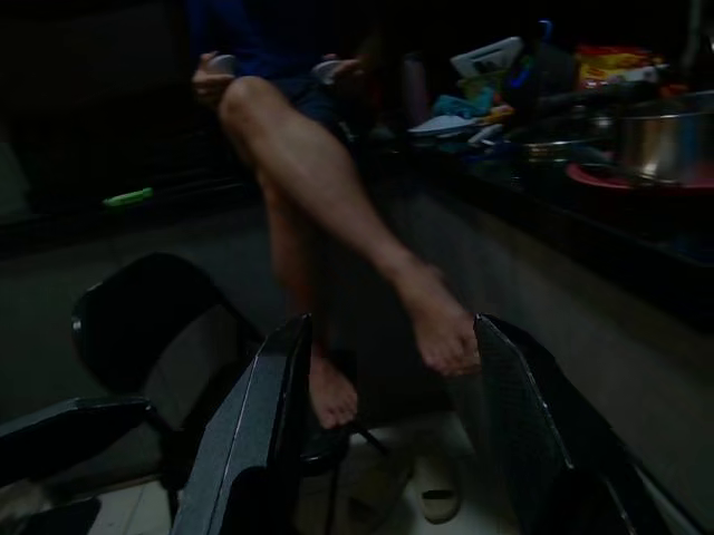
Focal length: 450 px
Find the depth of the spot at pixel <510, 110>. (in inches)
43.6 in
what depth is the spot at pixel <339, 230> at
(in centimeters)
72.4 cm
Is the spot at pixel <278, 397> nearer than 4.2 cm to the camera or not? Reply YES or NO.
NO
